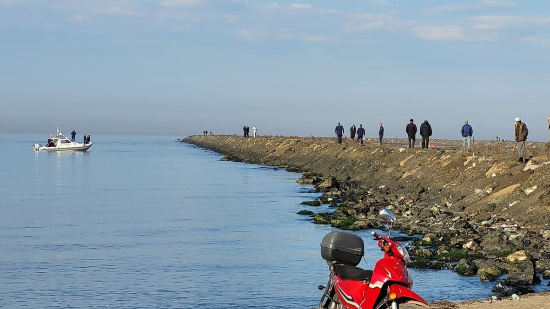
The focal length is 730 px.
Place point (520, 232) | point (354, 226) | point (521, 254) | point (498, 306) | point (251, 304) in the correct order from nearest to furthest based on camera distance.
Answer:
point (498, 306), point (251, 304), point (521, 254), point (520, 232), point (354, 226)

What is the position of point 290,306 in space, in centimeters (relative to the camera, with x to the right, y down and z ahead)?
(28, 277, 1335)

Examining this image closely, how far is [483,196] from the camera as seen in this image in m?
25.4

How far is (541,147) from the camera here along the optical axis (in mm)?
36971

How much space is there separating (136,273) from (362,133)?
45586 millimetres

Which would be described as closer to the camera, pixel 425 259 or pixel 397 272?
pixel 397 272

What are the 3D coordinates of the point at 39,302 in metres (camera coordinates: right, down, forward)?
(-4.42, 2.78, 13.80)

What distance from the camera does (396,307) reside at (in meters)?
7.75

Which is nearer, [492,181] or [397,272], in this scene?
[397,272]

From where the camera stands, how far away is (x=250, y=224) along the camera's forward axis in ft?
84.7

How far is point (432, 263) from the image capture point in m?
16.8

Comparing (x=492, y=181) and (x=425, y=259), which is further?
(x=492, y=181)

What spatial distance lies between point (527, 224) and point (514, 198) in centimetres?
275

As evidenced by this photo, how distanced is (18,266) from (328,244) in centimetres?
1100

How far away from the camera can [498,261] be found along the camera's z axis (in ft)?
53.5

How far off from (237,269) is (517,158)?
16.8m

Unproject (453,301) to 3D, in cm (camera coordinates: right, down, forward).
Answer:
(325, 267, 1334)

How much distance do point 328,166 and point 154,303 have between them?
39.1 m

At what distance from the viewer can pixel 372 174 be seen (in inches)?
1642

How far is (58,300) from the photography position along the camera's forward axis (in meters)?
14.0

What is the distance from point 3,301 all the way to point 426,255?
31.3 ft

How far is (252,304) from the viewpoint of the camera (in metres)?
13.7

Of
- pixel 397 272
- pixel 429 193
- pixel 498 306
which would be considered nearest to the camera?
pixel 397 272
